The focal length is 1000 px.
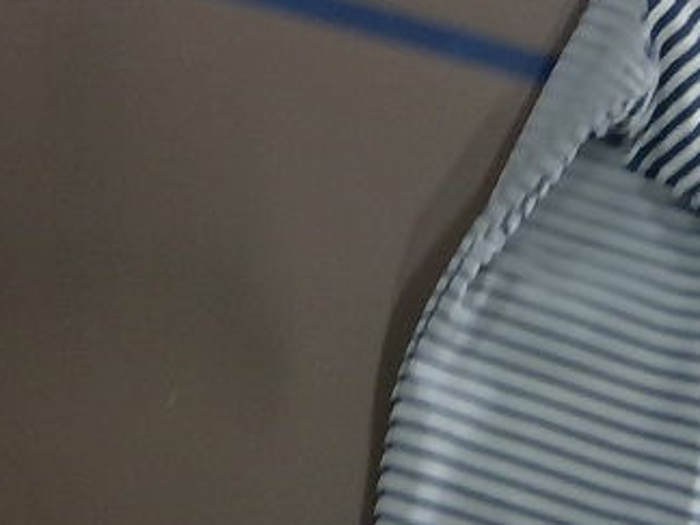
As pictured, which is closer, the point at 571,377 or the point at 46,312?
the point at 46,312

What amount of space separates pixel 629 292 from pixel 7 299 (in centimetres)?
16.3

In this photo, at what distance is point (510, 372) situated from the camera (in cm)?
26.8

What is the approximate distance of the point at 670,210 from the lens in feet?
0.930

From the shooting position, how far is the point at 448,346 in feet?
0.868

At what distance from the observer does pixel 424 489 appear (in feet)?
0.849

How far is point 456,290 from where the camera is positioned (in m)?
0.266

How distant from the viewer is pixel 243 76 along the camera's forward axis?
0.265 metres

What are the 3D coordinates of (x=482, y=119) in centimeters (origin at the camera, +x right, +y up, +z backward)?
(3.6, 3.9, -27.4)

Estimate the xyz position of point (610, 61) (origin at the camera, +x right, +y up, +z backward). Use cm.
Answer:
(7.3, 5.6, -27.8)

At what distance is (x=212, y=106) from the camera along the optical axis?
0.262 m

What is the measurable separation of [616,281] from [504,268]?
3.3 cm

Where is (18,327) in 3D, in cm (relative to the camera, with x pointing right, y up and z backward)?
(-7.9, -1.5, -24.2)

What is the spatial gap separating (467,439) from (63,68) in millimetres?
142

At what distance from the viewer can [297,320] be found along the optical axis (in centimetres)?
25.4

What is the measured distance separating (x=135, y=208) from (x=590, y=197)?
0.407 ft

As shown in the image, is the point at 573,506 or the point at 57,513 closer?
the point at 57,513

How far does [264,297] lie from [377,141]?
0.051 meters

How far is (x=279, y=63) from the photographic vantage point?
0.267m

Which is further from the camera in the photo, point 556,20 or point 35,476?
point 556,20

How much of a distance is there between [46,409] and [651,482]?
0.158m
